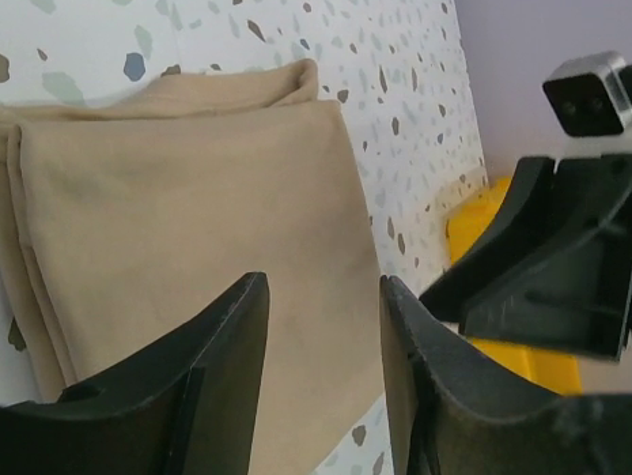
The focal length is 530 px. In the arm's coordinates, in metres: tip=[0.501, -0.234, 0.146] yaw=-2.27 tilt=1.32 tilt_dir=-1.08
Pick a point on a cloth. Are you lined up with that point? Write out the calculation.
Cloth: pixel (132, 206)
Going straight down, the gripper lands at: (91, 302)
Offset right in the image ≈ 0.017 m
Offset up in the image ≈ 0.044 m
Image right, in the arm's axes = (cos(yaw), sin(yaw)) = (cos(-2.27), sin(-2.27)) = (-0.644, -0.765)
Image up, in the arm's axes = (-sin(yaw), cos(yaw)) = (0.765, -0.644)
Move = offset right · image right + offset up · image up = 0.017 · (-0.644, -0.765) + 0.044 · (0.765, -0.644) = (0.023, -0.041) m
Goal = tip + move = (0.501, -0.234) + (0.023, -0.041) = (0.524, -0.275) m
Length of the move = √(0.023² + (-0.041)²) = 0.047 m
Lined up (within 0.02 m)? 0.047 ≥ 0.02, so no
